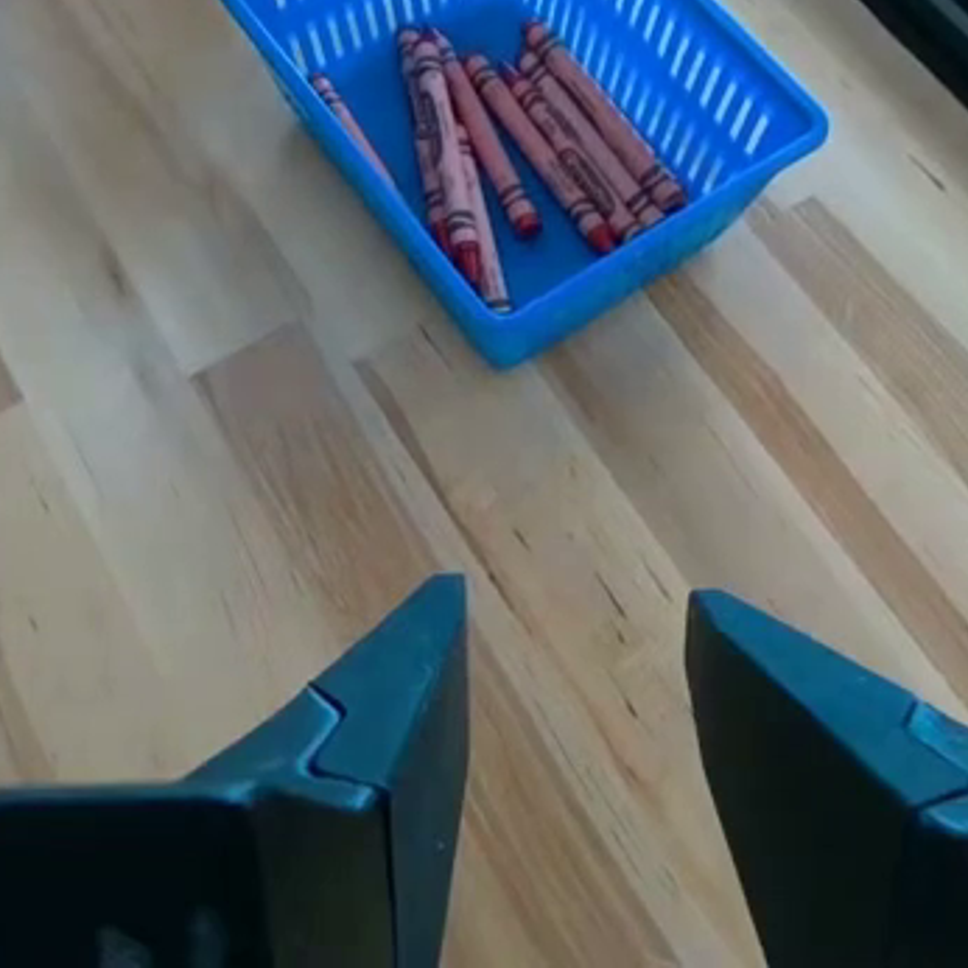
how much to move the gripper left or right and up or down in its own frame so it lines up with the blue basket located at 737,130 Shift 5 cm right and 5 cm up.
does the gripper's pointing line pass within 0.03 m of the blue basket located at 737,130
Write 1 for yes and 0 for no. 0
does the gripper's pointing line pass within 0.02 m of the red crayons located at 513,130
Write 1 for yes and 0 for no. 0
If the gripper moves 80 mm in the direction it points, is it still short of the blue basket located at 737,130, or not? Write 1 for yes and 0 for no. 1
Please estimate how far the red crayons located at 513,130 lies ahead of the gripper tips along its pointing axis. The red crayons located at 513,130 is 22 cm ahead.
